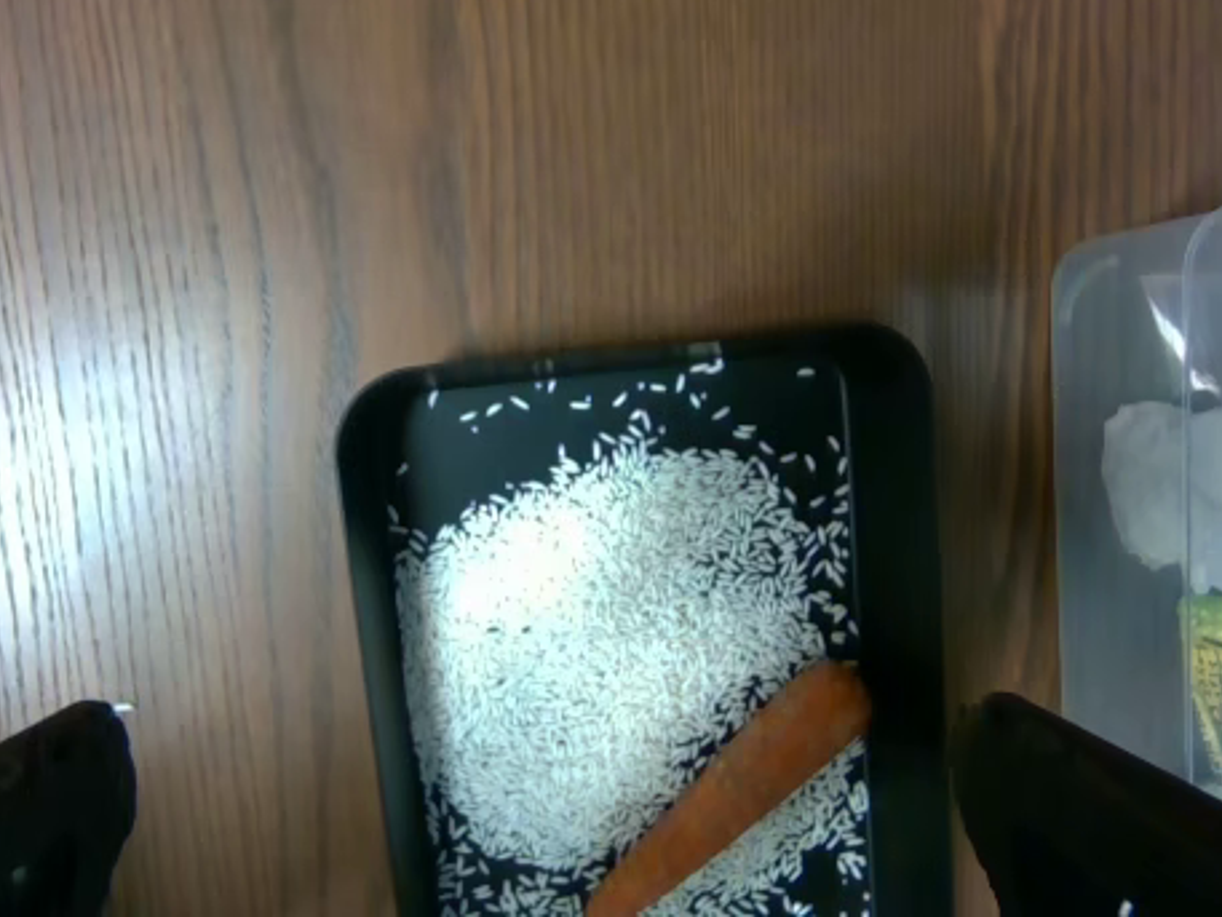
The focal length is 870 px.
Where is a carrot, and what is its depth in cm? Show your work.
Location: (811, 720)
Endpoints: (704, 774), (748, 824)
Span in the image = √((748 - 704)² + (824 - 774)²) = 67 px
Real span ≈ 2.2 cm
Depth = focal length · real span / span in the image = 870 · 2.2 / 67 = 28.6 cm
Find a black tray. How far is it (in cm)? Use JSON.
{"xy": [870, 407], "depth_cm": 30.5}
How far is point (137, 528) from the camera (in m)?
0.29
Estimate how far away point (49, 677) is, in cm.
29.5
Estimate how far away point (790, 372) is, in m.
0.31
